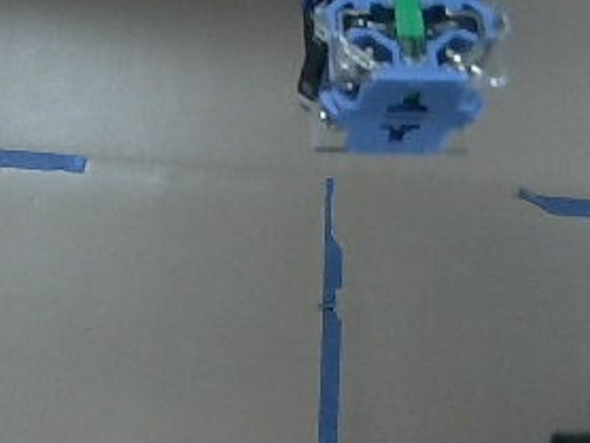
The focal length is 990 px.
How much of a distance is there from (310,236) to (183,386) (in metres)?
0.10

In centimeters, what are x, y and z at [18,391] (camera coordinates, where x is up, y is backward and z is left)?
(-8.8, -50.8, 14.2)

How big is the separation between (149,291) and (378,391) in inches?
5.10

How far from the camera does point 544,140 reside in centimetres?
57.3

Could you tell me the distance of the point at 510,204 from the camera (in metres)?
0.56

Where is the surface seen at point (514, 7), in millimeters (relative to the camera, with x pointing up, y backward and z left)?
(126, -587, -128)

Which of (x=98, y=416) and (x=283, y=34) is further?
(x=283, y=34)

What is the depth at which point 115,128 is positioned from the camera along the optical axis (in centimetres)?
54.0

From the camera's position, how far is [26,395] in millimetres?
508

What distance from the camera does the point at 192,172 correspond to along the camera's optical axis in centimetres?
54.2

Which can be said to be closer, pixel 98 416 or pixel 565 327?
pixel 98 416

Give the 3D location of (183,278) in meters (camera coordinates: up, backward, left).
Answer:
(-0.031, -0.531, 0.059)

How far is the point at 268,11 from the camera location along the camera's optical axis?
1.856 ft

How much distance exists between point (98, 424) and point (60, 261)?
86mm

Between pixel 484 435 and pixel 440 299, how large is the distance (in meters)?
0.07

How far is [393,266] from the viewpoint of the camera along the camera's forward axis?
548 mm

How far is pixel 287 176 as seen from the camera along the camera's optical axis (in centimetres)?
54.9

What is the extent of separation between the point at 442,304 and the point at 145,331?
0.520 ft

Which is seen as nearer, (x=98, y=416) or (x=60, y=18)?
(x=98, y=416)

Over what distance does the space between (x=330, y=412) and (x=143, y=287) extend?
116 millimetres

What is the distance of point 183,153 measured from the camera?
543 mm
